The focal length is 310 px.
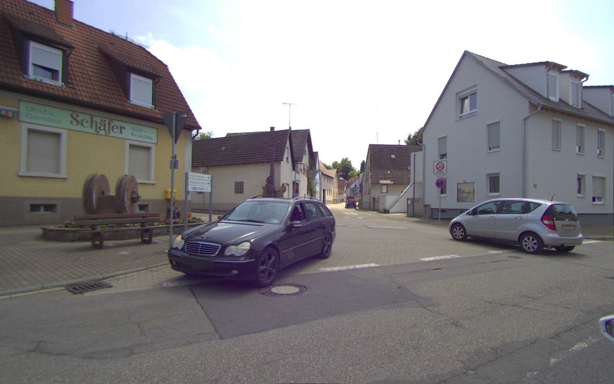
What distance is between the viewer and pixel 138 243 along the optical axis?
8067 millimetres

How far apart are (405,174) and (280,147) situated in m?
24.4

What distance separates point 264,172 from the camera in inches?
979

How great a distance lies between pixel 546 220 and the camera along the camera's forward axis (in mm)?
8915

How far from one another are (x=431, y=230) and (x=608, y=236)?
7552mm

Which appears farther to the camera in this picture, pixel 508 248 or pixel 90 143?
pixel 90 143

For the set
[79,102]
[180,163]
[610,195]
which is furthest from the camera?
[610,195]

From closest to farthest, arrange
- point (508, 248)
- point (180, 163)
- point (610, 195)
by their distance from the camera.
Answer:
point (508, 248), point (180, 163), point (610, 195)

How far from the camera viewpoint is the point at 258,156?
82.4 feet

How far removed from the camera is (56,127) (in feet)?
39.6

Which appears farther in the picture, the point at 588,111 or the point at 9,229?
the point at 588,111

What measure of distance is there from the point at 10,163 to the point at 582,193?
29254mm

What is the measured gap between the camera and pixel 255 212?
7475 millimetres

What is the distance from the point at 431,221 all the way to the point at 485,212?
9.69 m

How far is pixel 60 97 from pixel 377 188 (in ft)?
123

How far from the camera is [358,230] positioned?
13.2m

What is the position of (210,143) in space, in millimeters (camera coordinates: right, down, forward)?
(-9432, -4686, 30145)

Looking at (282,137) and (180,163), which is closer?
(180,163)

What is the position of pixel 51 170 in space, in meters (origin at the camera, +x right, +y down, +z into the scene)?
(-9.90, -0.90, 12.11)

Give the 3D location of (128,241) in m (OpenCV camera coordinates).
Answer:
(-4.73, 1.19, 8.24)

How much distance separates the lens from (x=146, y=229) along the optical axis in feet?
27.5

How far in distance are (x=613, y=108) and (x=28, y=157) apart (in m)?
34.6

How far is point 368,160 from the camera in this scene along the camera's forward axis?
151 feet
